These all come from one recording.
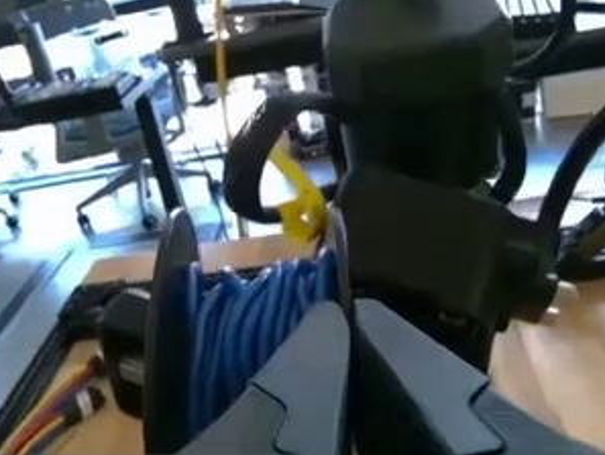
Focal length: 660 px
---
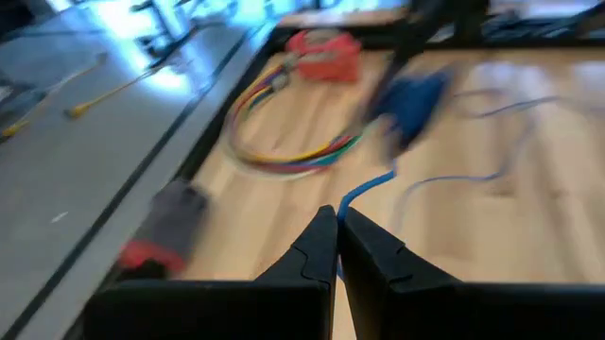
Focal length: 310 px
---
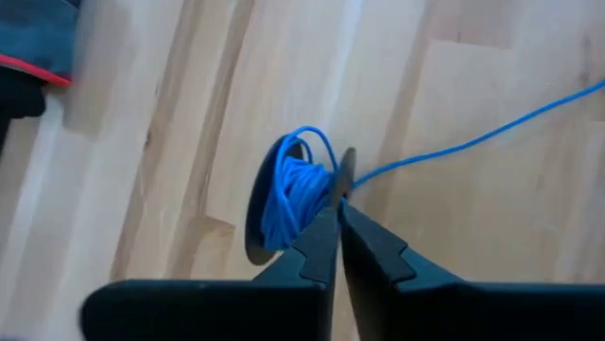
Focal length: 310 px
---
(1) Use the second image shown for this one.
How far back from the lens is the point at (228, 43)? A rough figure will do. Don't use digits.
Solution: Two thousand eight hundred seventy-six millimetres
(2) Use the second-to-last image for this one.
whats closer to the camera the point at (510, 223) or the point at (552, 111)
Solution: The point at (510, 223)
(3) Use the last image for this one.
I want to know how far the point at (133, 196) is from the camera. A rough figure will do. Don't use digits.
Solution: Two hundred seventeen millimetres
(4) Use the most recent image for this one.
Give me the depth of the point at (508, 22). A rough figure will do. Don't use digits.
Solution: One hundred seventy-one millimetres
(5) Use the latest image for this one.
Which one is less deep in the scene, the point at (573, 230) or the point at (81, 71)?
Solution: The point at (573, 230)
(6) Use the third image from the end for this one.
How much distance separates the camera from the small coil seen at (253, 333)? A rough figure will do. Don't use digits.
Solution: One hundred thirty-two millimetres
